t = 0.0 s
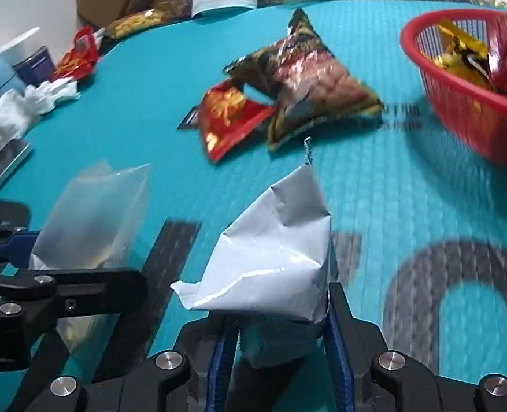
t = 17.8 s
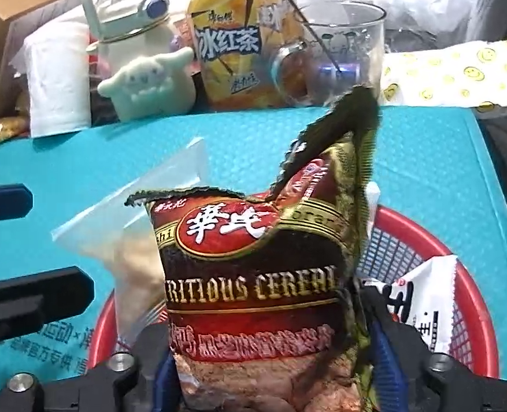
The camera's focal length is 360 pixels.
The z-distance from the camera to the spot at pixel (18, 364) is 20.2 centimeters.
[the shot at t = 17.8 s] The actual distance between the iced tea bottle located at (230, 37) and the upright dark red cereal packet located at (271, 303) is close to 28.2 centimeters.
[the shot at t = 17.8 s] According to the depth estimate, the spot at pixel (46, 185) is 32.7 centimeters from the camera.
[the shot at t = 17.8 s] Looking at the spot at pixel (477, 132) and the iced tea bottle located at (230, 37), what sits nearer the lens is the spot at pixel (477, 132).
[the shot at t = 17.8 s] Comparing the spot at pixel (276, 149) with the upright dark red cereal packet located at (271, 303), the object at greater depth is the spot at pixel (276, 149).
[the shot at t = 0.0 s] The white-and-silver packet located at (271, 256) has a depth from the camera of 10.3 centimeters.
